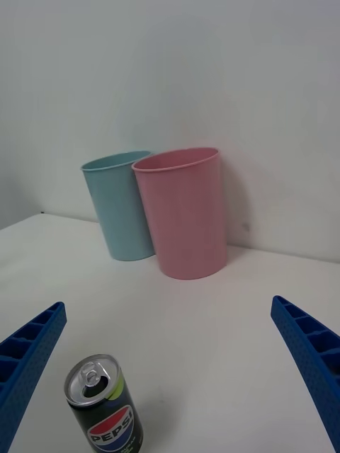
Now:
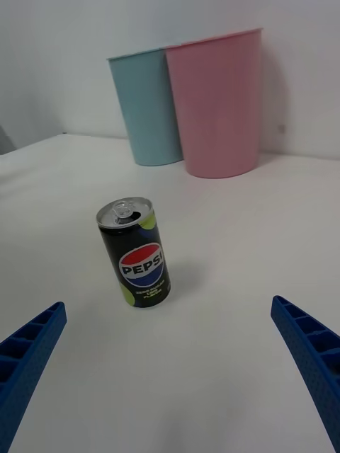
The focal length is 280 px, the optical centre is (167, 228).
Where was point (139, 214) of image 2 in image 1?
[106, 381]
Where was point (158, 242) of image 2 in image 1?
[127, 403]
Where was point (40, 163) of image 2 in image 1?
[16, 252]
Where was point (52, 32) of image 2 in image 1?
[31, 127]
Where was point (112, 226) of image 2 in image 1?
[79, 404]
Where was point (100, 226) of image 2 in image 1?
[69, 401]
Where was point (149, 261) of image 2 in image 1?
[118, 427]
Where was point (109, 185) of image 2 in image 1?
[84, 287]
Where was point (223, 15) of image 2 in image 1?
[185, 131]
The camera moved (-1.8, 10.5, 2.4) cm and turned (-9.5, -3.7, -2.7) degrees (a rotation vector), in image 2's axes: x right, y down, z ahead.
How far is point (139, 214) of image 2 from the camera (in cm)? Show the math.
Match in image 1: (106, 381)
Lens distortion: small
With the camera's turn undone = (106, 381) rotated by (9.5, 3.7, 2.7) degrees = (123, 322)
Parallax in y = 322 − 214 = 108 px
Pixels from centre = 322 − 228 = 94 px
Depth = (focal length × move down − pixels from centre × move ahead) ÷ parallax = (280 × 10.5 − 94 × 2.4) ÷ 108 = (2940 − 225.6) ÷ 108 = 2714.4 ÷ 108 = 25.1 cm
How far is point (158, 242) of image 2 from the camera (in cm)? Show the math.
Match in image 1: (127, 403)
Lens distortion: small
With the camera's turn undone = (127, 403) rotated by (9.5, 3.7, 2.7) degrees = (141, 342)
Parallax in y = 342 − 242 = 100 px
Pixels from centre = 342 − 228 = 114 px
Depth = (focal length × move down − pixels from centre × move ahead) ÷ parallax = (280 × 10.5 − 114 × 2.4) ÷ 100 = (2940 − 273.6) ÷ 100 = 2666.4 ÷ 100 = 26.7 cm
